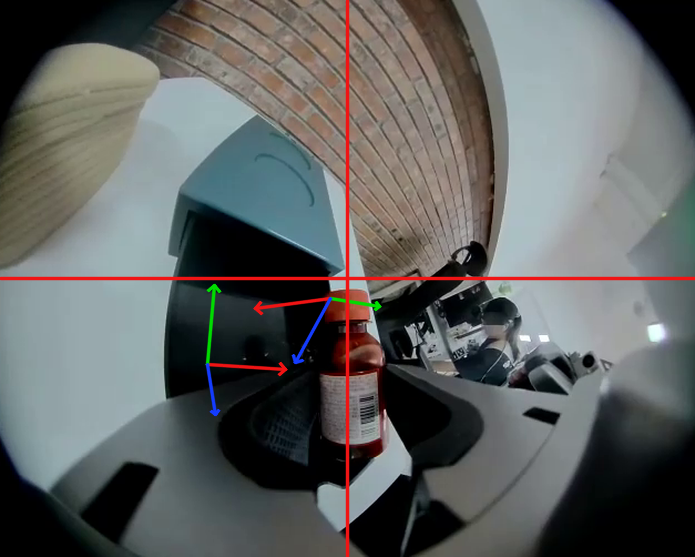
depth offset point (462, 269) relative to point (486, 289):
-50.3 cm
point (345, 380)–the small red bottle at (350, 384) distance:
0.4 cm
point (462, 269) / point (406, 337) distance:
76.7 cm
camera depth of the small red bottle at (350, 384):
8.1 cm
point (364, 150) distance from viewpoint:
54.6 cm
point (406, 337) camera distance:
127.6 cm
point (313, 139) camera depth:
48.3 cm
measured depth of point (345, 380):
8.2 cm
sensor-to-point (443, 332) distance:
114.0 cm
